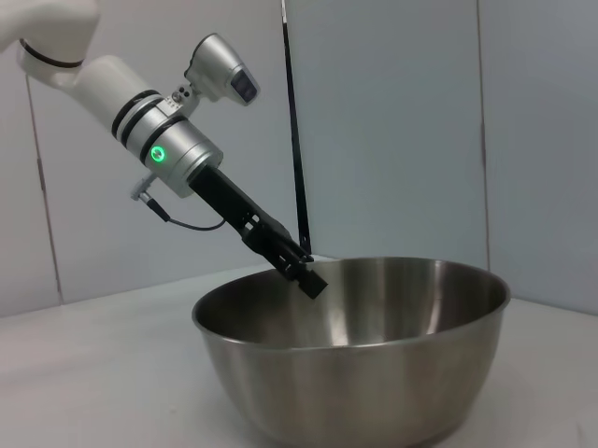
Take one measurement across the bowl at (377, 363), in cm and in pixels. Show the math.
True size ~ 17.7 cm
Edge pixels: (209, 352), (494, 352)
Size in the image = 494 - 209 = 285 px
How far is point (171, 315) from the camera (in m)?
0.727
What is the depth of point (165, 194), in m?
0.892
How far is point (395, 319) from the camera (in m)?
0.482
